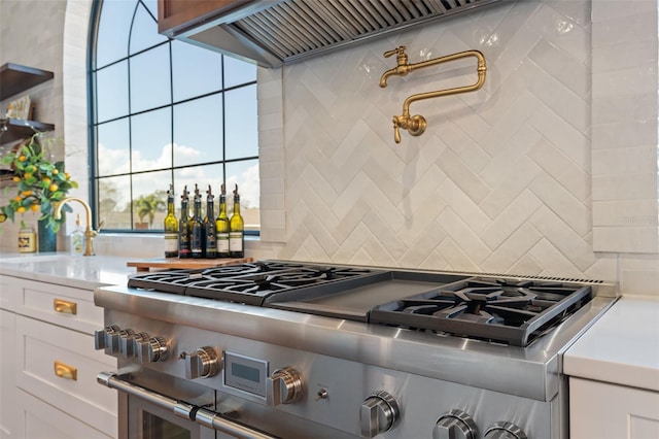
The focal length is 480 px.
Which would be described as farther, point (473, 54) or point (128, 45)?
point (128, 45)

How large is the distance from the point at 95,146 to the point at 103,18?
834 mm

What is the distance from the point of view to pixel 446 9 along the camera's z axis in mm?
1398

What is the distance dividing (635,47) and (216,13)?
3.71 ft

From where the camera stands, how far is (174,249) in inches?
80.0

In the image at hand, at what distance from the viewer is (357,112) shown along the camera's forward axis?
164cm

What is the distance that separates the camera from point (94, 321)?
1624 mm

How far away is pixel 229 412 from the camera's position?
1.05 meters

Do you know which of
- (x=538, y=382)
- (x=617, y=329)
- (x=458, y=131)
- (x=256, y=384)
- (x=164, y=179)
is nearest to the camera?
(x=538, y=382)

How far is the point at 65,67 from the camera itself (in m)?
3.07

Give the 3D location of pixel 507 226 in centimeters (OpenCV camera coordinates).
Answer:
(49, 2, 133)

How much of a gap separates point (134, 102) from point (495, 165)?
90.8 inches

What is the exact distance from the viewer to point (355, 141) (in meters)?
1.65

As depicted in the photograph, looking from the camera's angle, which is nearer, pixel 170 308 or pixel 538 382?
pixel 538 382

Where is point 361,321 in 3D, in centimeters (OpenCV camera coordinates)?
(6, 18, 86)

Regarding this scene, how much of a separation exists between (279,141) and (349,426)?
4.13 feet

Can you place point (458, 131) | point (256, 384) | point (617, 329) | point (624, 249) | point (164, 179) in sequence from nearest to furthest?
point (617, 329)
point (256, 384)
point (624, 249)
point (458, 131)
point (164, 179)

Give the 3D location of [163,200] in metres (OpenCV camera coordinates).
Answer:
(-0.94, -0.11, 2.70)

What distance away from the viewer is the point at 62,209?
296cm

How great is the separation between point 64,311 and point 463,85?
158 centimetres

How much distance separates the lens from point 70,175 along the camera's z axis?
305cm

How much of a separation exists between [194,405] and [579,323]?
0.83 m

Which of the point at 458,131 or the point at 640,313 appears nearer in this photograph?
the point at 640,313
